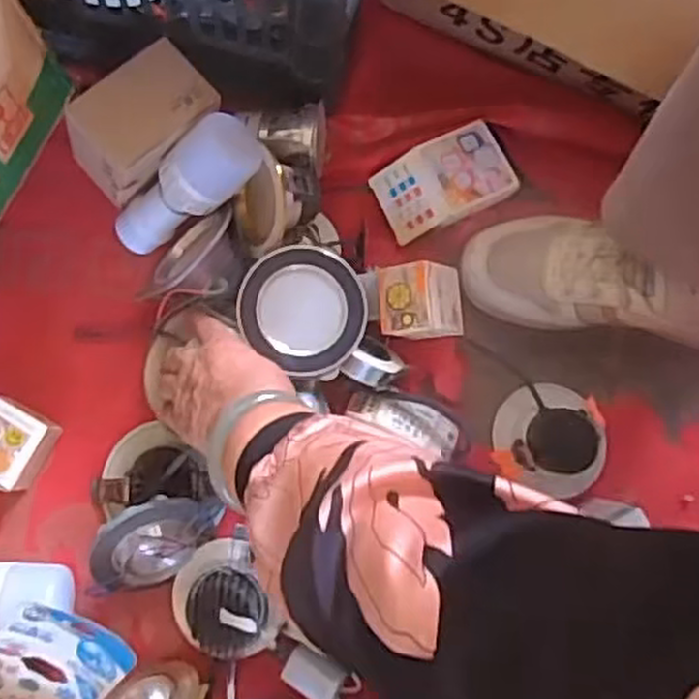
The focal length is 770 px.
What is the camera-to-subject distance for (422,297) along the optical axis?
60.2cm

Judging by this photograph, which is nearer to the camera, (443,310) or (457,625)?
(457,625)

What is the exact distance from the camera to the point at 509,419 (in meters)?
0.660

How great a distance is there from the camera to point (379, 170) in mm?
656

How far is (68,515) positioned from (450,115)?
0.458m

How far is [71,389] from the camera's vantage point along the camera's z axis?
0.630m

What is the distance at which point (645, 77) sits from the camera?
527mm

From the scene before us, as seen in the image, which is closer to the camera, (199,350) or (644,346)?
(199,350)

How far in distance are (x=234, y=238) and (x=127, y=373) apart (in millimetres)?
143

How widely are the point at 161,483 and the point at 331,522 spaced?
0.266 metres

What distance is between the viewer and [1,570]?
577 mm

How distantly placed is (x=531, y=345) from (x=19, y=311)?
0.438 metres

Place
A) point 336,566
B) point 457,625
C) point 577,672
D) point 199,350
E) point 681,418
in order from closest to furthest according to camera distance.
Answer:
point 577,672 → point 457,625 → point 336,566 → point 199,350 → point 681,418

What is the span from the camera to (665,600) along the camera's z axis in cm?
23.8

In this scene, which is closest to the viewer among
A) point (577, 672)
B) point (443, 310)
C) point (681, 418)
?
point (577, 672)

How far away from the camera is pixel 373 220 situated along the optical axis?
0.671 metres

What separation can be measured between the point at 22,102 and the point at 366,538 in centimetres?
37.0

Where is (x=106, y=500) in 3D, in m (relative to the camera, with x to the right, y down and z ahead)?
(-0.192, 0.115, 0.616)

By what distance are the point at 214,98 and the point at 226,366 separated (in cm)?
21.2

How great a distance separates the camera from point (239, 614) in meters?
0.567

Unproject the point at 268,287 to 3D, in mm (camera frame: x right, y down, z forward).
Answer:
(-63, -50, 589)

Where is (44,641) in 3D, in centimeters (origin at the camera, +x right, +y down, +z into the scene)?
(-21.2, 19.6, 55.1)

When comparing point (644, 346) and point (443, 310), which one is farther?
point (644, 346)
